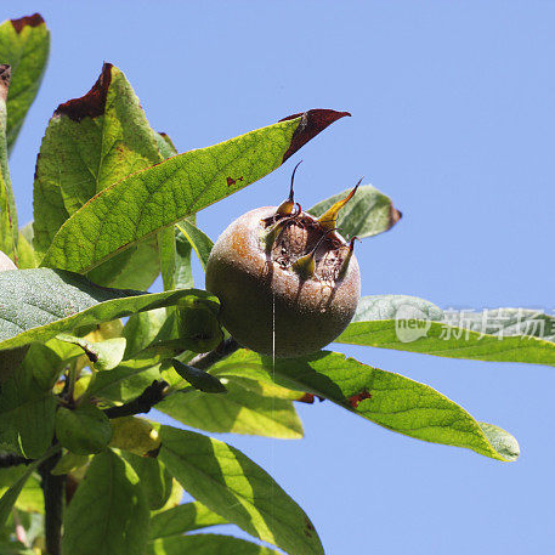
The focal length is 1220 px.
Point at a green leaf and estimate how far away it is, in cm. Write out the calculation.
Location: (176, 191)
Edge pixels: (43, 261), (344, 113)
Size in pixels = sqrt((344 - 43)**2 + (261 - 113)**2) = 335 px
Real size ~ 7.9 cm
Depth = focal length * real size / size in pixels = 1220 * 7.9 / 335 = 28.8 cm
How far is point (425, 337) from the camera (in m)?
0.31
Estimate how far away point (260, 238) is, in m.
0.30
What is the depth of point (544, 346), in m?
0.30
